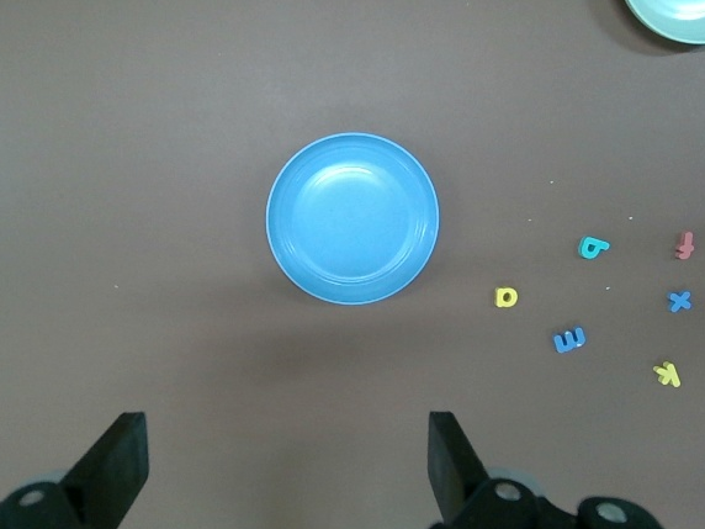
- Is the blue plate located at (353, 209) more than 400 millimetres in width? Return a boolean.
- False
